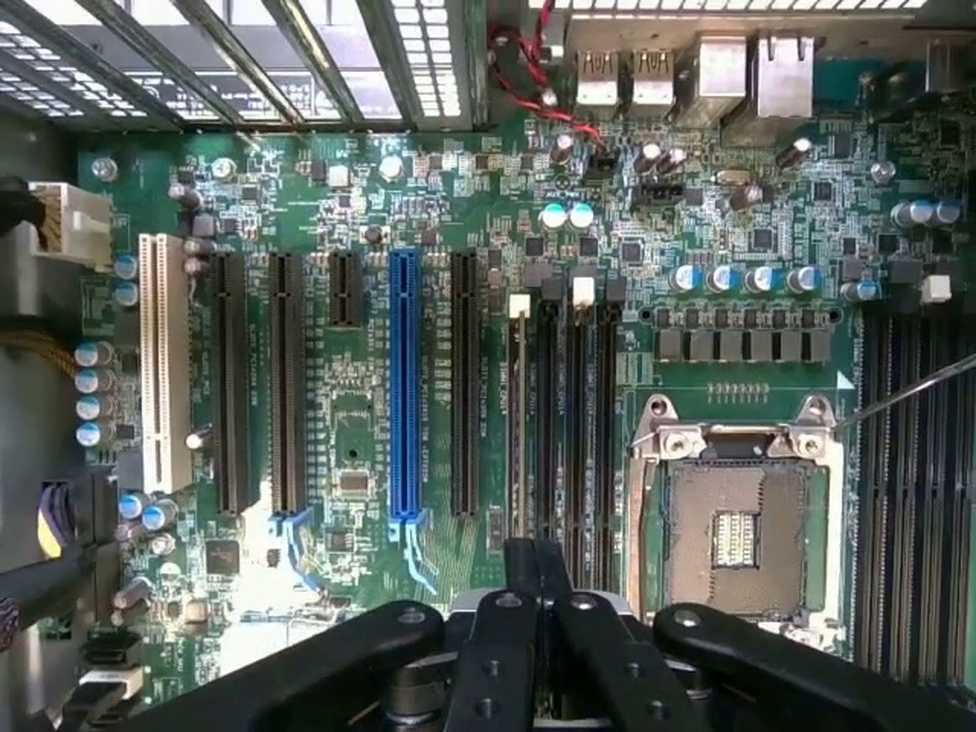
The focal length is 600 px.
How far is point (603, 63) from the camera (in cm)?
18.9
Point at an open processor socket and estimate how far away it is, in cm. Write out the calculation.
Pixel: (737, 525)
Endpoints: (627, 519), (841, 521)
Size in pixels = √((841 - 627)² + (521 - 519)²) = 214 px
Actual size ≈ 7.6 cm
Distance = focal length · actual size / size in pixels = 600 · 7.6 / 214 = 21.3 cm
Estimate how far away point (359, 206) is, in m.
0.209
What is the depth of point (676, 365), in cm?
21.0
